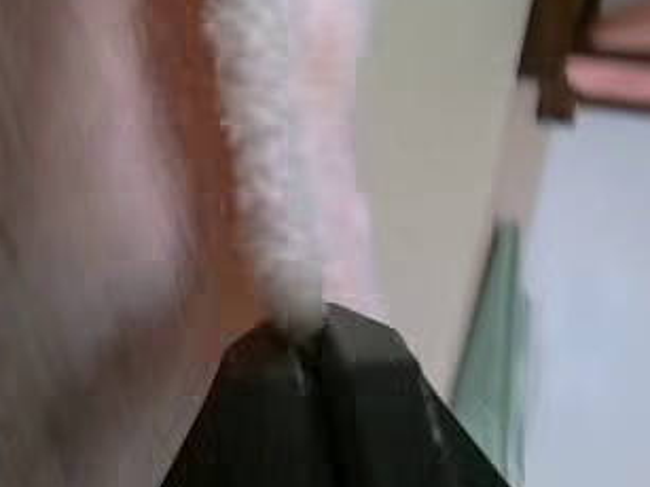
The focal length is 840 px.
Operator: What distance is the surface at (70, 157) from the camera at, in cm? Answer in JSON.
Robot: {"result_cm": 7.6}
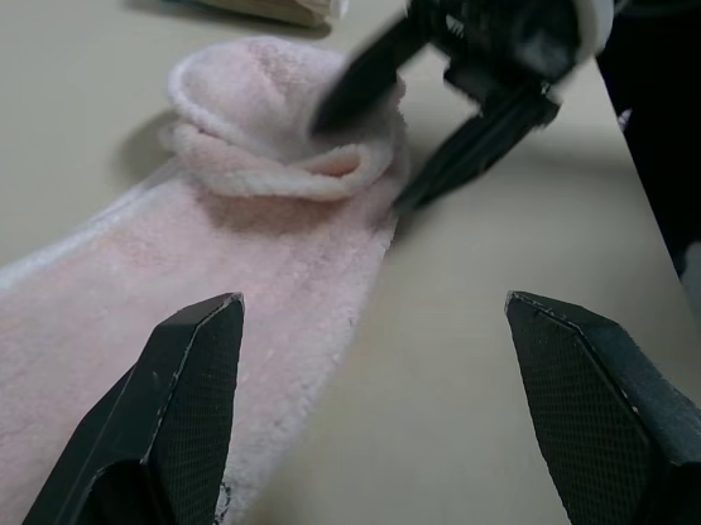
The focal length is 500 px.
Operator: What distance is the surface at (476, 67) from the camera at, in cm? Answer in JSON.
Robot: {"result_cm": 21.3}
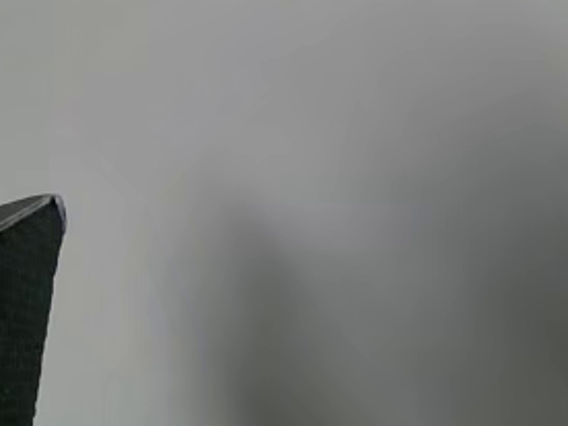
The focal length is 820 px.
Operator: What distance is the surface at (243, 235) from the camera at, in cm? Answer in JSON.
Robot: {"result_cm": 16.0}
